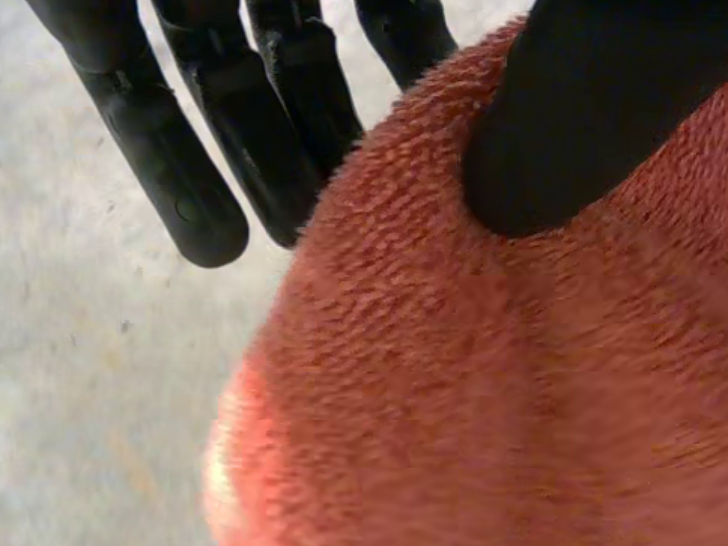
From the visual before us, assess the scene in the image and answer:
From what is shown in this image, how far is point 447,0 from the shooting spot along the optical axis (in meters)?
0.768

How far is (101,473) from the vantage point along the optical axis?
1.986ft

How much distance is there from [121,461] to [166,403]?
0.071 meters

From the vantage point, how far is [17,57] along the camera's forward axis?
85.2cm

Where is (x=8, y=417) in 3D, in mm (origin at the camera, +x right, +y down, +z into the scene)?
(-389, 158, 645)

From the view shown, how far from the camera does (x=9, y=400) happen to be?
652 mm

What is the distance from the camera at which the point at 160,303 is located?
66.5 centimetres

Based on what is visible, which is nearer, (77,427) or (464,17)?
(77,427)

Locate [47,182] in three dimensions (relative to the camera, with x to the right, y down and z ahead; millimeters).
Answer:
(-409, -117, 756)

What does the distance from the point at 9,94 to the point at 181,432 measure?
0.570 metres

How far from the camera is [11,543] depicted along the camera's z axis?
59.4 centimetres

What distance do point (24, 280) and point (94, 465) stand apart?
249mm

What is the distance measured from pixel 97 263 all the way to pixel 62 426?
187 millimetres

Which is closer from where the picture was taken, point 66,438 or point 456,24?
point 66,438

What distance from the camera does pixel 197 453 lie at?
23.53 inches

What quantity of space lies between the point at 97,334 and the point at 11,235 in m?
0.197

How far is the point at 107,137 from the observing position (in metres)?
0.771

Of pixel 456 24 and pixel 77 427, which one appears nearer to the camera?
pixel 77 427

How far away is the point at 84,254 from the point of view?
2.315 feet

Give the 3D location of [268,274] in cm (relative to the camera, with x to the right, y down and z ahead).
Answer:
(-10.6, 0.1, 65.7)

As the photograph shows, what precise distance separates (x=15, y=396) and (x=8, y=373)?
3.0 cm
